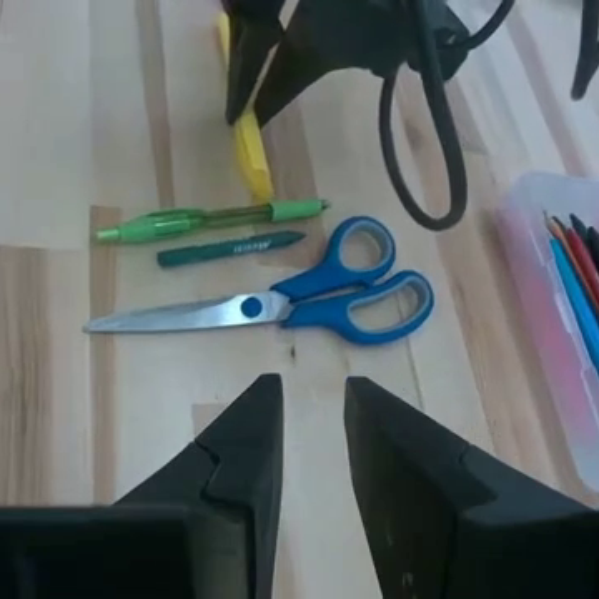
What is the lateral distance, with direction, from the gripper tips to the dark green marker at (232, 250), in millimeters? 28 millimetres left
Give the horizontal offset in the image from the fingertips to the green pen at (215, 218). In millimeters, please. 37 millimetres left
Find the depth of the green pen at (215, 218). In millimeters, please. 289 millimetres
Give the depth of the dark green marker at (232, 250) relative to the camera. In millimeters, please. 283 millimetres
